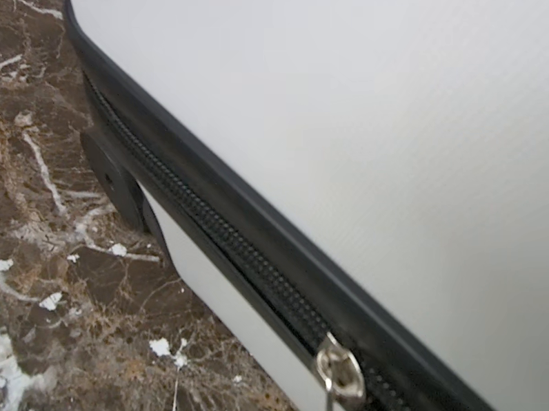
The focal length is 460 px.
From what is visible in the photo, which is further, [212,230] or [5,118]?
[5,118]

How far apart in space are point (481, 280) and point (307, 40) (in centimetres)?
4.5

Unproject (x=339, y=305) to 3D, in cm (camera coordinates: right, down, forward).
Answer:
(1.4, 1.9, 9.1)

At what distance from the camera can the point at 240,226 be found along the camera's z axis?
0.359ft

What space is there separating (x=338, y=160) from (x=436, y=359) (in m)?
0.038

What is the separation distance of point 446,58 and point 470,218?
0.069 ft

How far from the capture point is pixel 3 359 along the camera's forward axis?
0.228 metres

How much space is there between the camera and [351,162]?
0.079m

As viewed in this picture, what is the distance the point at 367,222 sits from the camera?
0.268 feet

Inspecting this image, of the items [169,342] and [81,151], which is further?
[81,151]

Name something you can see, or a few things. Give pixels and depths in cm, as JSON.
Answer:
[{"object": "black zippers", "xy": [213, 237], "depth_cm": 12.4}]

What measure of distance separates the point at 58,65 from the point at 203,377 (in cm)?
27.5

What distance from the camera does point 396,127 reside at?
0.224ft

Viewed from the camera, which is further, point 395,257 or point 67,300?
point 67,300

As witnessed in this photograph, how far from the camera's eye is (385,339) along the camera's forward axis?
84mm

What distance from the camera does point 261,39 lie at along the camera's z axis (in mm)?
86

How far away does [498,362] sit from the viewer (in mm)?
70

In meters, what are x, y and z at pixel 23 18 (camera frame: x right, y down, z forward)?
(-0.212, -0.149, 0.432)
